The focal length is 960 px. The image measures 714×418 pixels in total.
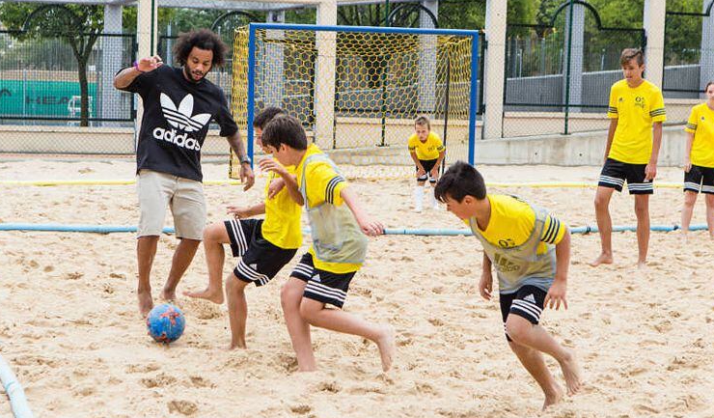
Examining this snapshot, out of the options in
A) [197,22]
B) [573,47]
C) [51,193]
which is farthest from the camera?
[197,22]

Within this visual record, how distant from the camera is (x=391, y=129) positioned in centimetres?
1818

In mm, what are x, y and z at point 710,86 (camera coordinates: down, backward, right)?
(-1214, -9492, 3503)

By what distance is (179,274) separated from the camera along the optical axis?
617cm

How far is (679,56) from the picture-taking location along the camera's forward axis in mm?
21033

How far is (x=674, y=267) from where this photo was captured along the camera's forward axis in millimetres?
8160

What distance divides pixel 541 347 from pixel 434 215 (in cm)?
628

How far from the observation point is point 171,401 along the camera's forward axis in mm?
4327

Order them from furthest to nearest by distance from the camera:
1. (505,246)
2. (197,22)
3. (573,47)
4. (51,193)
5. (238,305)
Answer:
(197,22) → (573,47) → (51,193) → (238,305) → (505,246)

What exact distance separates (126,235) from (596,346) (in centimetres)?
439

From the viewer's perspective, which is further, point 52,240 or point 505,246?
point 52,240

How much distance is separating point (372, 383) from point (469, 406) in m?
0.52

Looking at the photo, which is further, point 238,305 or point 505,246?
point 238,305

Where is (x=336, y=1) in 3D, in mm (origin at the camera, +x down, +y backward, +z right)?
(-4049, -18714, -405)

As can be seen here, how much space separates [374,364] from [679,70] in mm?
17427

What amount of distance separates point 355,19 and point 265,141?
75.2 ft

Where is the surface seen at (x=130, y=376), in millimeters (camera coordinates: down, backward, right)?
(821, -4710, -1112)

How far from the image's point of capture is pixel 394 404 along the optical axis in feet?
14.6

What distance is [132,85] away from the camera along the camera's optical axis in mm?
5871

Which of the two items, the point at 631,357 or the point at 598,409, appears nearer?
the point at 598,409

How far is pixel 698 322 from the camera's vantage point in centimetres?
632

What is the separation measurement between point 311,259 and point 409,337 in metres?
1.08

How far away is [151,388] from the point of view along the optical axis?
14.9 ft
